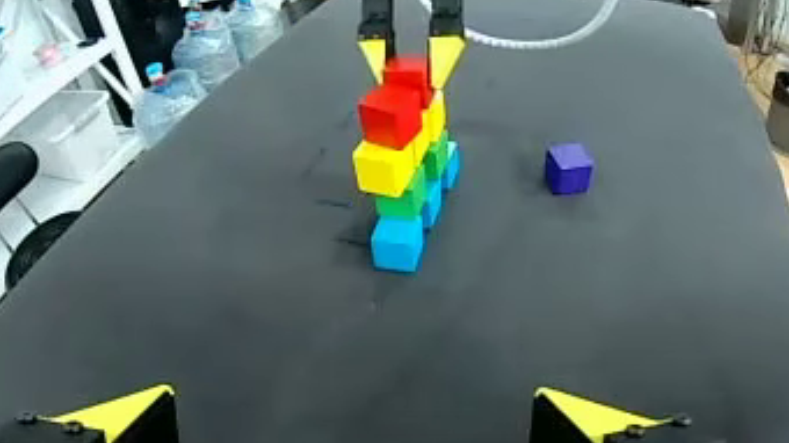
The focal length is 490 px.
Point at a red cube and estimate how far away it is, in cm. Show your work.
Pixel: (388, 112)
Endpoints: (360, 115), (421, 115)
Apparent span = 421 - 360 = 61 px
Real span ≈ 4.0 cm
Distance = focal length × real span / apparent span = 490 × 4.0 / 61 = 32.1 cm
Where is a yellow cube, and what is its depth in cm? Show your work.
Pixel: (384, 170)
Endpoints: (356, 172), (416, 164)
Apparent span = √((416 - 356)² + (172 - 164)²) = 61 px
Real span ≈ 4.1 cm
Distance = focal length × real span / apparent span = 490 × 4.1 / 61 = 32.9 cm
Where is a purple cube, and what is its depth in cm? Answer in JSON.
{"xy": [569, 165], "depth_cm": 36.8}
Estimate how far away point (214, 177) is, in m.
0.482
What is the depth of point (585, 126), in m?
0.452
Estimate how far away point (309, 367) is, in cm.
31.1
